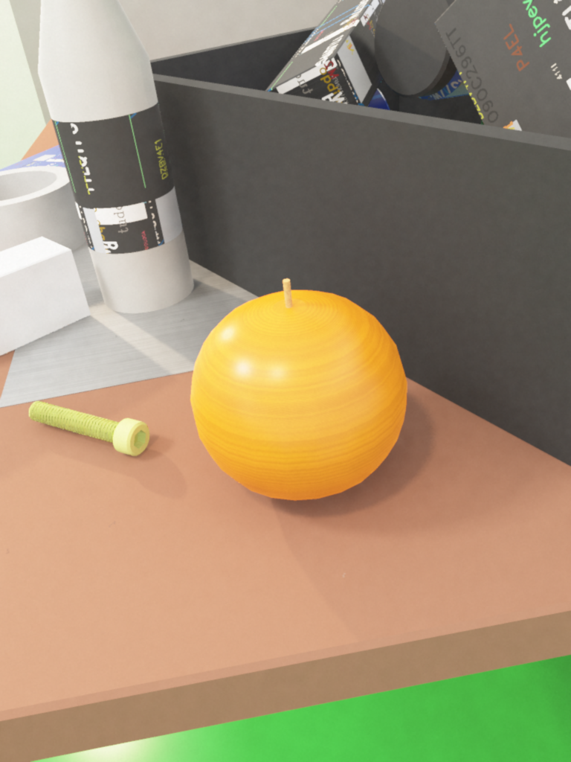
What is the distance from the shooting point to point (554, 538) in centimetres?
23.0

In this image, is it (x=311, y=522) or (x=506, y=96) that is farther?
(x=506, y=96)

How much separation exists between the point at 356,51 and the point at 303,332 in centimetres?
25.6

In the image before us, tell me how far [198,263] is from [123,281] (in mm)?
77

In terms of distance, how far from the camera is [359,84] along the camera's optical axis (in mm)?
389

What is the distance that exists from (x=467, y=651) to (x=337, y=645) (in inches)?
1.74

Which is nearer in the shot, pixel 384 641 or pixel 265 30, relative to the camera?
pixel 384 641

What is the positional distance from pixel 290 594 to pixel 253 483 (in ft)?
0.131

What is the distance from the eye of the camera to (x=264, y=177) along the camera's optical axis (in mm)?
348

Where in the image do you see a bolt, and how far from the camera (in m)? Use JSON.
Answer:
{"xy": [94, 427], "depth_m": 0.293}

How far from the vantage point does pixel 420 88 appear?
394 millimetres

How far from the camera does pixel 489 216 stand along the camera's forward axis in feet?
0.785

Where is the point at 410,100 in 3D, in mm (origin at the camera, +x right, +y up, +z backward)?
(119, 266, -614)

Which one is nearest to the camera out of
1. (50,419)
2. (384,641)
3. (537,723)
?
(384,641)

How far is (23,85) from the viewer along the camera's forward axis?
2689mm

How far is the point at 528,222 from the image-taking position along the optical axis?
0.227 m

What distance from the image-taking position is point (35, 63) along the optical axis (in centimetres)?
92.6

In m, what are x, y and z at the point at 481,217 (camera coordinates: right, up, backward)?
(0.073, 0.061, -0.243)
